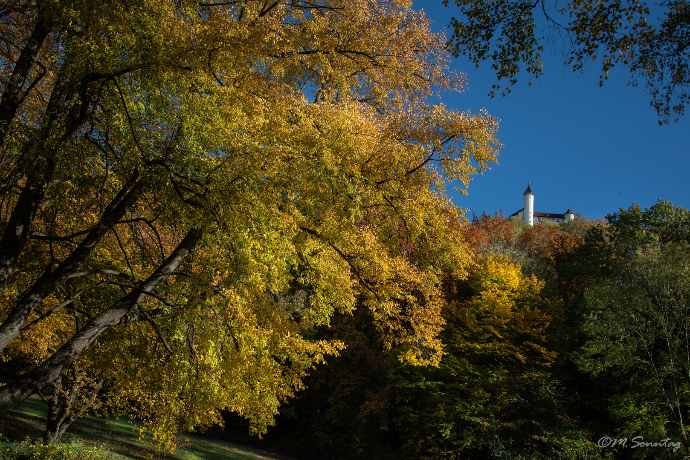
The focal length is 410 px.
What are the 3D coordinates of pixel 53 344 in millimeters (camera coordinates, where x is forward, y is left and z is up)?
(12039, 8584, -3389)

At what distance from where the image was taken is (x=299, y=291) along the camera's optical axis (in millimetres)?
23812

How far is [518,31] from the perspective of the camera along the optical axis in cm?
480

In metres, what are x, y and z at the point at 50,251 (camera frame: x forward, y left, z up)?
(7.32, 5.28, -0.39)

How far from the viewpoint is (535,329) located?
20594 millimetres

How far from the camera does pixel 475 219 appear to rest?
4341cm

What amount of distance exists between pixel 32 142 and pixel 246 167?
2839mm

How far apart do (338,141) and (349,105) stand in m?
1.31

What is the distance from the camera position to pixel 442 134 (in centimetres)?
832

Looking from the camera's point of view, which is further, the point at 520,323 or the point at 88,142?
the point at 520,323

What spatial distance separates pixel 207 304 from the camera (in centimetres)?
641

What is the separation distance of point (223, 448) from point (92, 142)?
72.4ft

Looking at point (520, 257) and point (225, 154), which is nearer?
point (225, 154)

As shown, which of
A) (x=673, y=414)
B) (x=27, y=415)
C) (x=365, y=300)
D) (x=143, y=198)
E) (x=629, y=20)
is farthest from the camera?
(x=27, y=415)

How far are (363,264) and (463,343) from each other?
41.4ft

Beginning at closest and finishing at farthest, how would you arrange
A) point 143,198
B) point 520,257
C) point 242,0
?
point 242,0 < point 143,198 < point 520,257

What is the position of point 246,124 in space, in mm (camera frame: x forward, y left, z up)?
(6180, 1488, 1598)

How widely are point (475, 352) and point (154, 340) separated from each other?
617 inches

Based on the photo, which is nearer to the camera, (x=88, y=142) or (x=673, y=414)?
(x=88, y=142)

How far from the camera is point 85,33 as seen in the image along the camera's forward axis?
17.2 feet

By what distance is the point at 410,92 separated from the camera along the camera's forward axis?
34.7ft

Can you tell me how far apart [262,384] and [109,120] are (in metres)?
5.23

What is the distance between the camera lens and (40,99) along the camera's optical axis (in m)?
6.82
